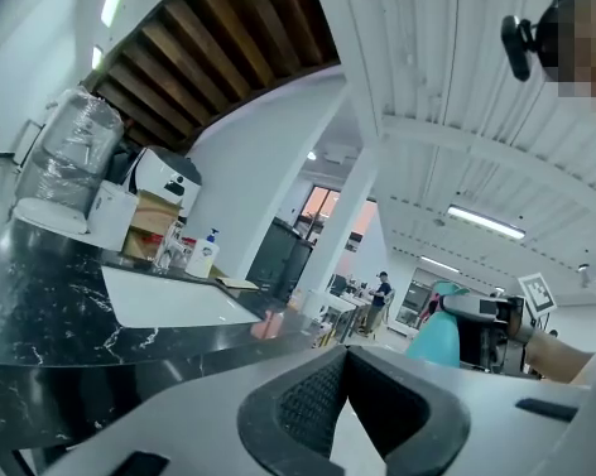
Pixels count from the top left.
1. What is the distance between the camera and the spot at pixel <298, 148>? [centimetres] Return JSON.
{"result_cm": 139}
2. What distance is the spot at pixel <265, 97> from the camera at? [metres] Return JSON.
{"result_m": 1.94}
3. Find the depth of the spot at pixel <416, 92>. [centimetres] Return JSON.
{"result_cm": 136}
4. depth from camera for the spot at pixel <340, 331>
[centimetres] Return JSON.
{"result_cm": 278}
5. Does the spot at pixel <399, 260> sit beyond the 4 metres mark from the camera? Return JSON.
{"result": true}
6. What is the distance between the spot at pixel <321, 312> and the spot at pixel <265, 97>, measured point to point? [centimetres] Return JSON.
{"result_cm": 228}
